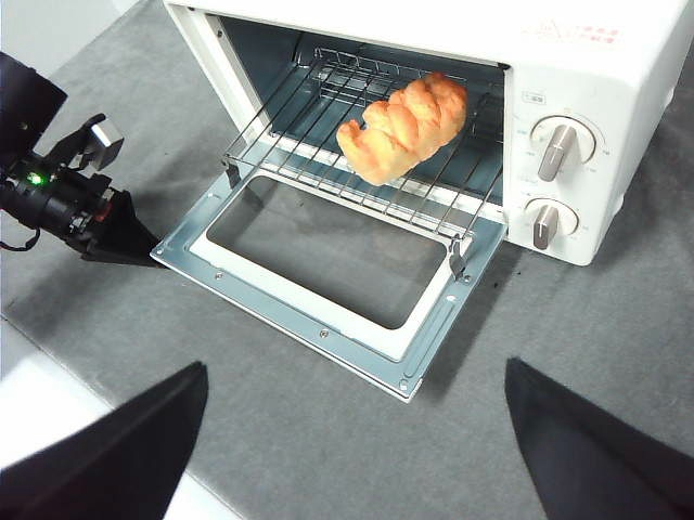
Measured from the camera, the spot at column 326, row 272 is 47.0 centimetres away.
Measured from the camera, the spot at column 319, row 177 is 50.5 centimetres away.
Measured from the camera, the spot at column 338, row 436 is 38.2 centimetres away.
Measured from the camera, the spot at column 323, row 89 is 51.7 centimetres away.
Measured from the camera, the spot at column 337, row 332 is 39.5 centimetres away.
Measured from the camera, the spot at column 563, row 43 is 25.7 centimetres away.
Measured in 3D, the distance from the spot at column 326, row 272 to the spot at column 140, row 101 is 43.0 centimetres.
